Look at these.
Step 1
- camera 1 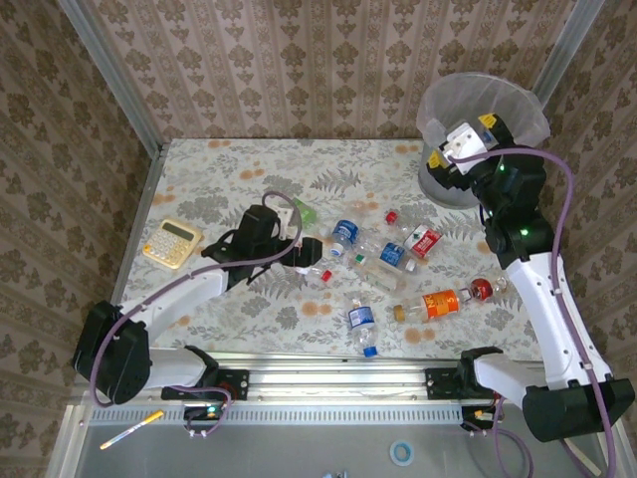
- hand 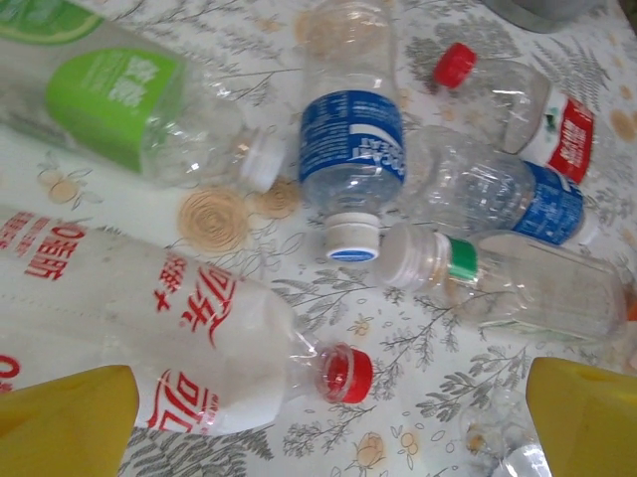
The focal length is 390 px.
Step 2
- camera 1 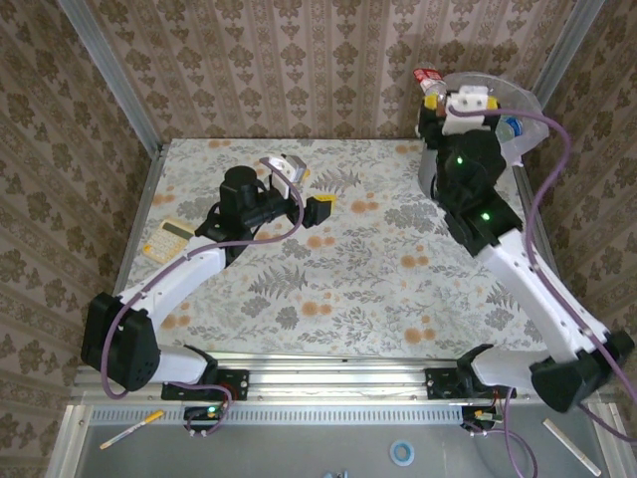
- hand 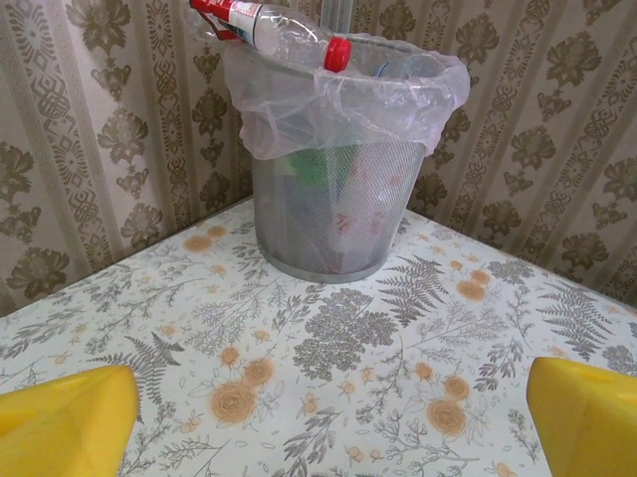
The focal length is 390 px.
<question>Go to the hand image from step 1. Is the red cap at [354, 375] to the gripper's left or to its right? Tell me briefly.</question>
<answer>Going by the photo, right.</answer>
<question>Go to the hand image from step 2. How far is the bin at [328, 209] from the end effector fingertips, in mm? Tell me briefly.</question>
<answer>About 378 mm.</answer>
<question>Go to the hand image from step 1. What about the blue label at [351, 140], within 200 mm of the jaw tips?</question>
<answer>yep</answer>
